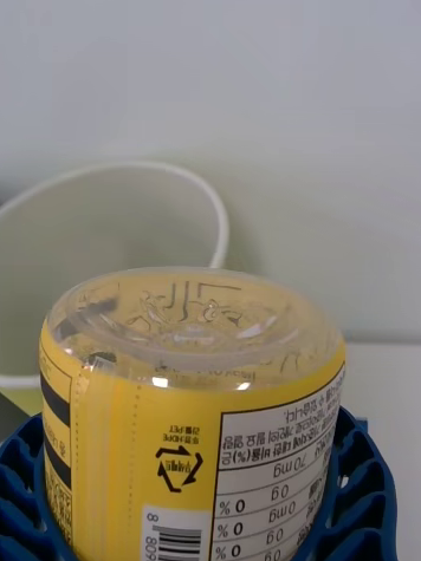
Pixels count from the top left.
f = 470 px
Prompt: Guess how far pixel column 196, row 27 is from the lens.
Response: 28.5 centimetres

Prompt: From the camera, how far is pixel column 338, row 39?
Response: 27.9 centimetres

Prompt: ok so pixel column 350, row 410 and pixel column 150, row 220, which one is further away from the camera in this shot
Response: pixel column 350, row 410

